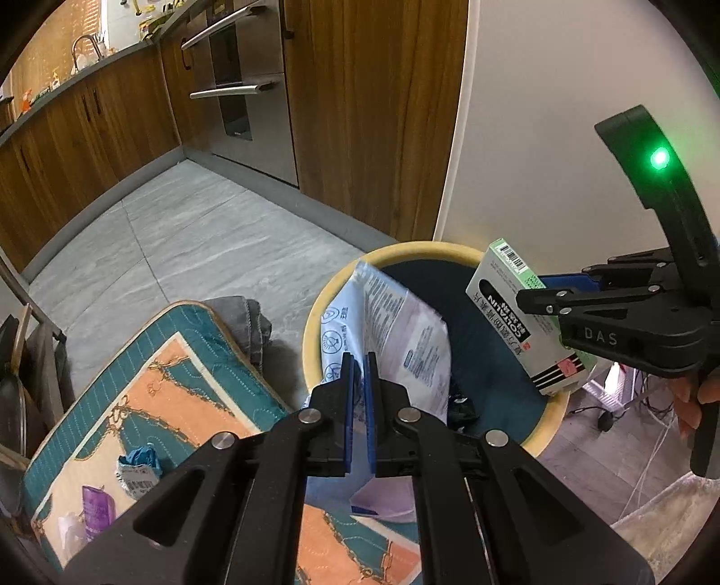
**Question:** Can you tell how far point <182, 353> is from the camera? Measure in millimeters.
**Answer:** 249

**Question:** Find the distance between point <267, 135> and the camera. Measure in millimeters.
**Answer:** 618

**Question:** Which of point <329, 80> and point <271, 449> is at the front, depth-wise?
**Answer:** point <271, 449>

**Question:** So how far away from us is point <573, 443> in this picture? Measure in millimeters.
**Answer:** 365

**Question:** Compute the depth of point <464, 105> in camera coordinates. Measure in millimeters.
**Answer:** 208

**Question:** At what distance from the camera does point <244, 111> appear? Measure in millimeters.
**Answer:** 612

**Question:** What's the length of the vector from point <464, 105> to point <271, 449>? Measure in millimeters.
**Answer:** 296

